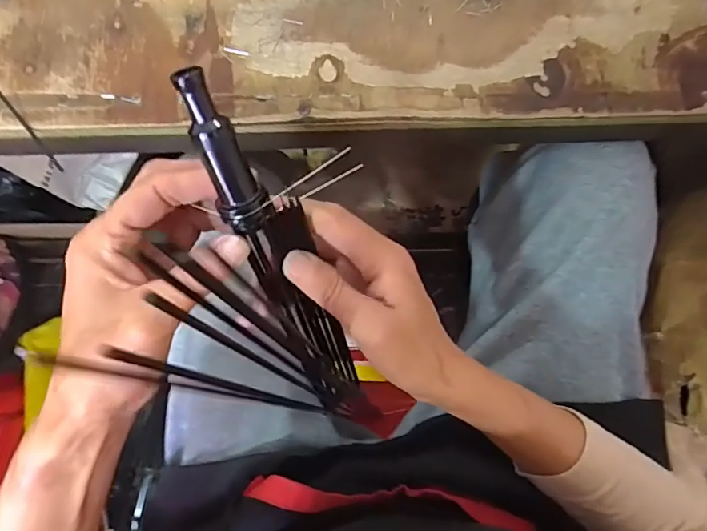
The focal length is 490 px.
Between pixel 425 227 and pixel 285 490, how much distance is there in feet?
2.51

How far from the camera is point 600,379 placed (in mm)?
420

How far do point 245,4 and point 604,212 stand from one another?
0.33 metres

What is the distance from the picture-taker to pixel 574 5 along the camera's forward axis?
0.38 metres

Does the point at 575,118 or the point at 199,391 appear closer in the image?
the point at 575,118

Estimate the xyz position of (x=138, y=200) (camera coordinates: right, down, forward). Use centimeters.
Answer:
(-10.1, -3.1, 23.1)

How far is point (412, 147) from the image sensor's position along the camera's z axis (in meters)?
1.06

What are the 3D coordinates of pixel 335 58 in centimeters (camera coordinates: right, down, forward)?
(-1.4, -16.1, 37.7)

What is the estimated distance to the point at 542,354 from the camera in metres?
0.43

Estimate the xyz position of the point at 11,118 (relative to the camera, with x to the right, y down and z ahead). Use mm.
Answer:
(-256, -110, 369)

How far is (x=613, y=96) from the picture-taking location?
368 millimetres

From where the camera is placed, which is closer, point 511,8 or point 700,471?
point 511,8

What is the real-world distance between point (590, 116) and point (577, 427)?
229mm

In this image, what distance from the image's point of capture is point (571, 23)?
380 mm

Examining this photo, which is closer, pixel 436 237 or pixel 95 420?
pixel 95 420

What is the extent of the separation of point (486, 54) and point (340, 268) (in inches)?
8.60

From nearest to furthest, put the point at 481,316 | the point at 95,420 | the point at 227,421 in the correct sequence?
the point at 95,420, the point at 227,421, the point at 481,316

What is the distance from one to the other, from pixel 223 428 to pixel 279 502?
78mm

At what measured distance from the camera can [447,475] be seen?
0.42 metres

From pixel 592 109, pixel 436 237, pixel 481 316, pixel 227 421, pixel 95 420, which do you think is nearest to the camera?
pixel 95 420

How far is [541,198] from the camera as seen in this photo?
43.0 cm

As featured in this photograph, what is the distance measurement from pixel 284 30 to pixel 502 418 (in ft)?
1.07

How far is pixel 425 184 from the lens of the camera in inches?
42.14
